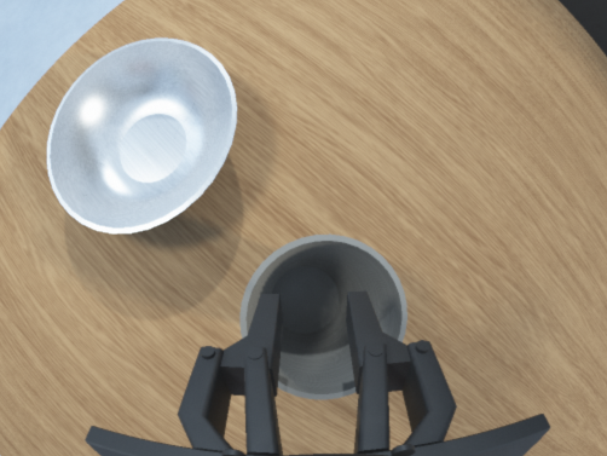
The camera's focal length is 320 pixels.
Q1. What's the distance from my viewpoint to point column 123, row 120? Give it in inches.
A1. 9.1 inches

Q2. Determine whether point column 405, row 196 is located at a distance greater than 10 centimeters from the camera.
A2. yes

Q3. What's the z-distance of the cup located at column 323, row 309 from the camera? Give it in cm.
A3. 23.4 centimeters

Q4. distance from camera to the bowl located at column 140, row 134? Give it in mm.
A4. 234 millimeters

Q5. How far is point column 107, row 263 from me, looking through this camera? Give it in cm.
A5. 22.3 centimeters

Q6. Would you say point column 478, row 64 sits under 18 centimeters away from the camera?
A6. no

